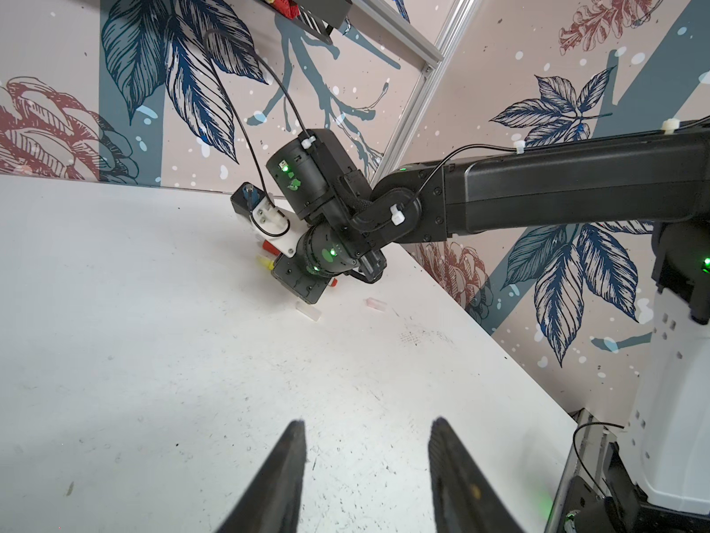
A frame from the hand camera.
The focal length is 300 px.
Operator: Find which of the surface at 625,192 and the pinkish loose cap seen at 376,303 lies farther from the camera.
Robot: pinkish loose cap seen at 376,303
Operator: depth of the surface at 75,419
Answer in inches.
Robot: 10.2
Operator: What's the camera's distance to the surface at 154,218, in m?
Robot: 0.479
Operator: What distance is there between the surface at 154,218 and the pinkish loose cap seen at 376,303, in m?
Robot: 0.388
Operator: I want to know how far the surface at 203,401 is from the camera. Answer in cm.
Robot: 31.2
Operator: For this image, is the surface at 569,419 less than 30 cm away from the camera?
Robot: No.
